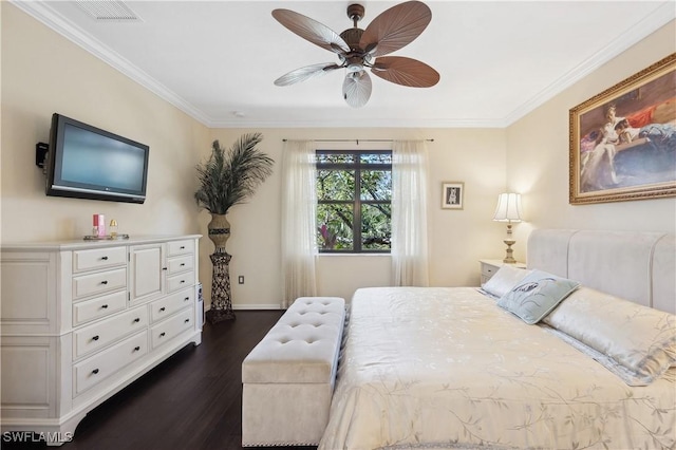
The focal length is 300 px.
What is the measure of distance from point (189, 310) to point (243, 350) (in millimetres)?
669

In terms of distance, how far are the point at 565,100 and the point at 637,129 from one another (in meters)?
0.99

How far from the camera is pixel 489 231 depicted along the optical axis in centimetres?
420

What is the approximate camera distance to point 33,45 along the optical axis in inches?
76.9

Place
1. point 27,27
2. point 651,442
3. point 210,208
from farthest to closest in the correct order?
1. point 210,208
2. point 27,27
3. point 651,442

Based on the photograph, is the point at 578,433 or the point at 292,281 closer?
the point at 578,433

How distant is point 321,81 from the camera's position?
3.04m

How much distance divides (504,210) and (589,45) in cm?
179

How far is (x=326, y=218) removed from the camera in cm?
444

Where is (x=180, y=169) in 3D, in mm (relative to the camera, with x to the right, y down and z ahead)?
(-1924, -676, 3639)

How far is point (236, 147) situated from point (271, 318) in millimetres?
2341

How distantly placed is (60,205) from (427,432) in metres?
2.73

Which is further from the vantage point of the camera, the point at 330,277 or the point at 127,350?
the point at 330,277

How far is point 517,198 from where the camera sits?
12.0ft

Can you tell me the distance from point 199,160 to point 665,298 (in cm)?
465

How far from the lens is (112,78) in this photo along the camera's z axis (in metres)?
2.60

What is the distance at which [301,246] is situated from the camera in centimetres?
414

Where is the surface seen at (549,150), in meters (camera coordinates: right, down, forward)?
(2.27, -0.80, 3.19)

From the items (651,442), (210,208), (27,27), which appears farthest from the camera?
(210,208)

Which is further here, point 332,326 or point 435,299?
point 435,299

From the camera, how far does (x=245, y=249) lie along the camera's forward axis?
4273 millimetres

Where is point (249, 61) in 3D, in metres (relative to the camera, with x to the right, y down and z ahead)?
(-0.79, -1.46, 2.68)

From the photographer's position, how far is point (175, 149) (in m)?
3.54
